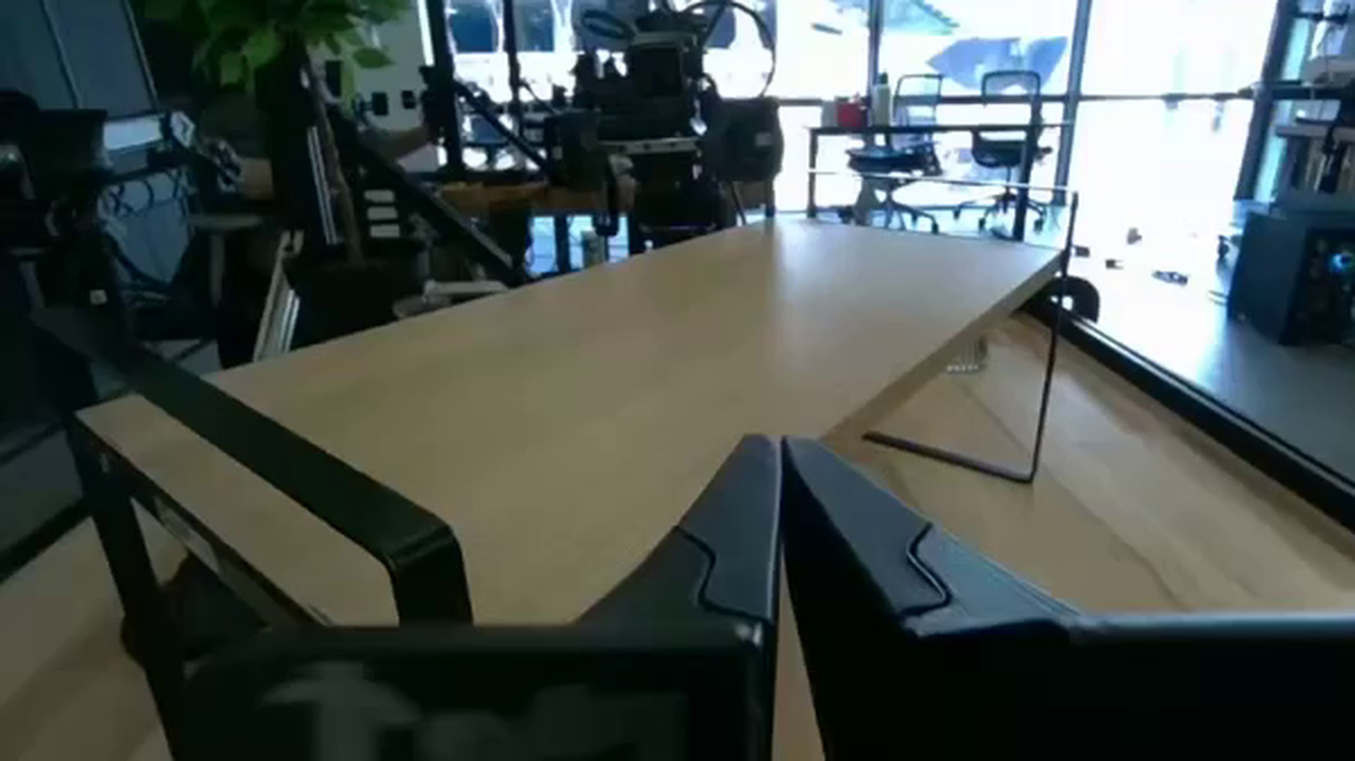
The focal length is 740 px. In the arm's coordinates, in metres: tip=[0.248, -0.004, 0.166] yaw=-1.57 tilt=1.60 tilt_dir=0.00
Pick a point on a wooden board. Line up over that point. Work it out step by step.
Wooden board: at (547, 408)
Going straight down, the gripper lands at: (796, 693)
Gap right in the image ≈ -0.066 m
Gap up in the image ≈ 0.111 m
Image right, in the arm's axes = (cos(yaw), sin(yaw)) = (cos(-1.57), sin(-1.57)) = (0.001, -1.000)
Image up, in the arm's axes = (-sin(yaw), cos(yaw)) = (1.000, 0.001)
Move = gap right × image right + gap up × image up = -0.066 × (0.001, -1.000) + 0.111 × (1.000, 0.001) = (0.111, 0.066) m
Target = tip + move = (0.248, -0.004) + (0.111, 0.066) = (0.359, 0.062) m
Length of the move = √(0.111² + 0.066²) = 0.129 m
Already lined up (within 0.02 m)? 0.129 ≥ 0.02, so no
